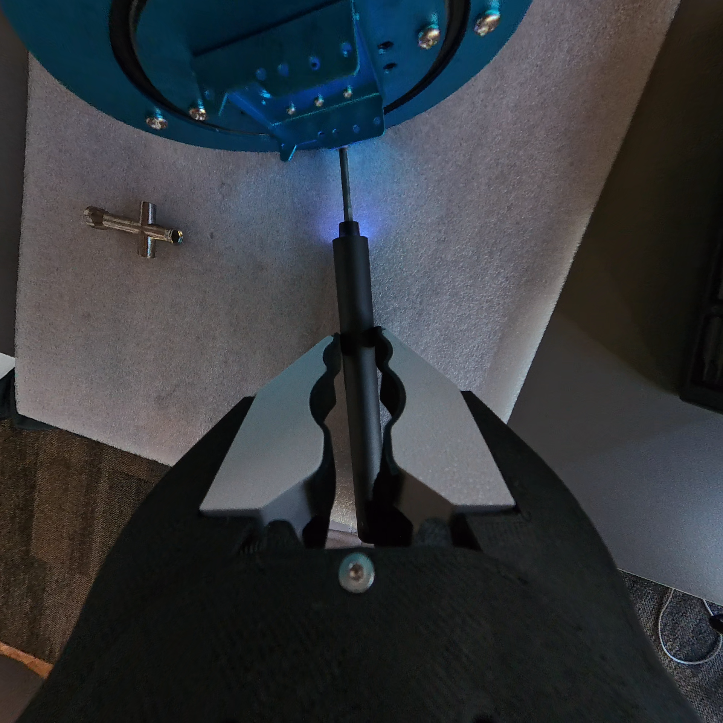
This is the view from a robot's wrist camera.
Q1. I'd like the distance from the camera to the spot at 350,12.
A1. 6.4 centimeters

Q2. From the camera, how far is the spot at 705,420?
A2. 14.8 centimeters

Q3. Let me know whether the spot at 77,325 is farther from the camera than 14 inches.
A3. no

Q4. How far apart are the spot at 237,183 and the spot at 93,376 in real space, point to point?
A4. 13.9 centimeters

